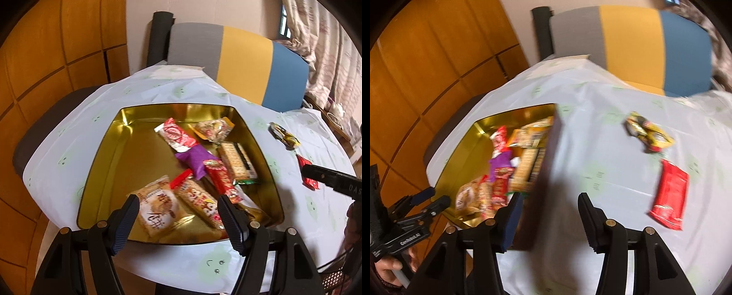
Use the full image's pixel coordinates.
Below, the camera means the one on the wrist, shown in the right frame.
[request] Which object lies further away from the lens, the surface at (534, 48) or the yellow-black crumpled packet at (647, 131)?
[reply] The surface at (534, 48), by depth.
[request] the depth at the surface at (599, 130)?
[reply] Its depth is about 0.270 m.
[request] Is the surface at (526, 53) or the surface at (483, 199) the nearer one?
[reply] the surface at (483, 199)
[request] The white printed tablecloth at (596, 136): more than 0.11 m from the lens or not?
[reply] Yes
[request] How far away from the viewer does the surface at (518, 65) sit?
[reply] That's 1.147 m.
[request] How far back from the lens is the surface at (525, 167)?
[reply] The depth is 0.232 m.
